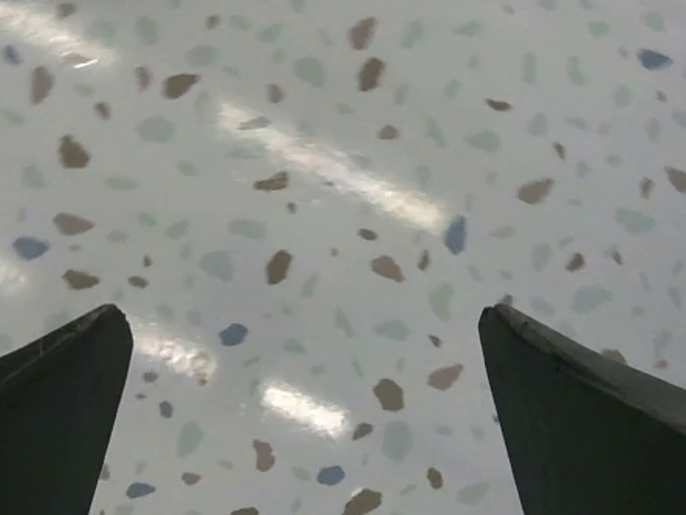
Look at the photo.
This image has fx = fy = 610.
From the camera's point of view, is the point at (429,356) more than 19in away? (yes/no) No.
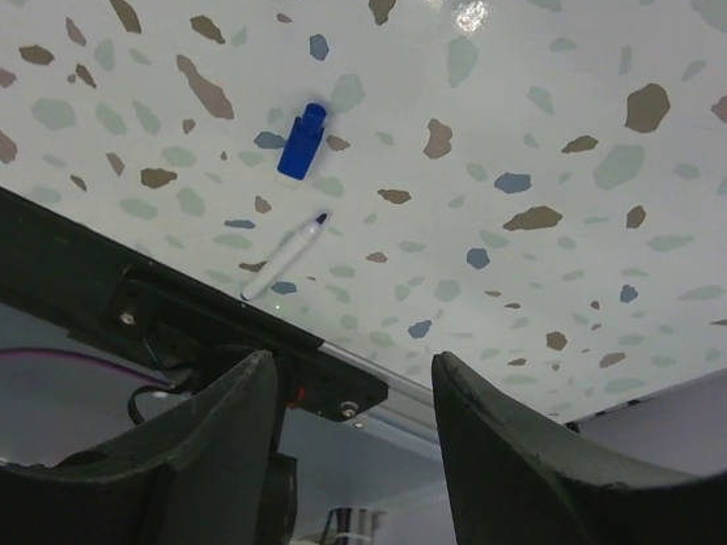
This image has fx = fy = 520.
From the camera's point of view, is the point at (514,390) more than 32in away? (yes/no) No.
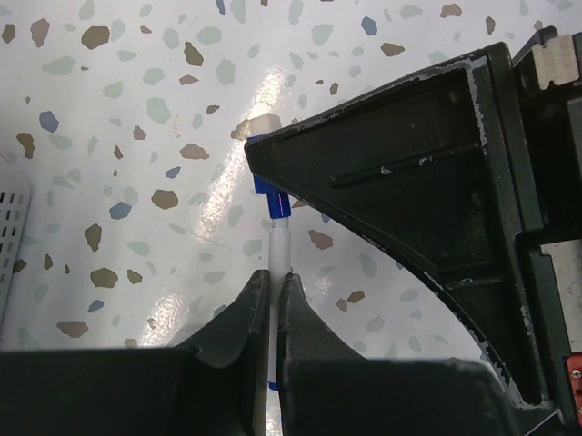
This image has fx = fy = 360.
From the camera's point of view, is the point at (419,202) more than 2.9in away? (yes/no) Yes.
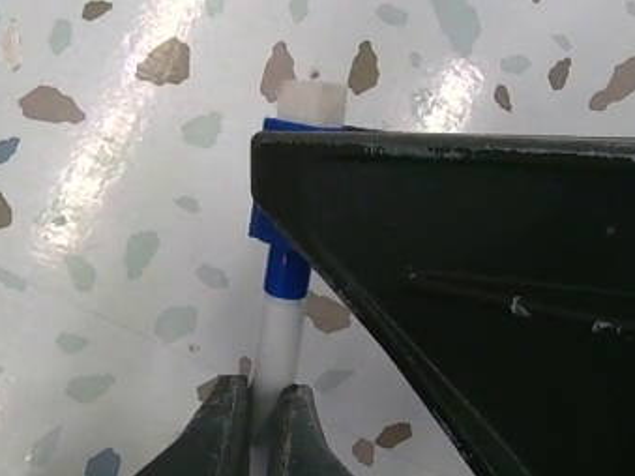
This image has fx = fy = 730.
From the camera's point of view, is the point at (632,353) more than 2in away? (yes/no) Yes.
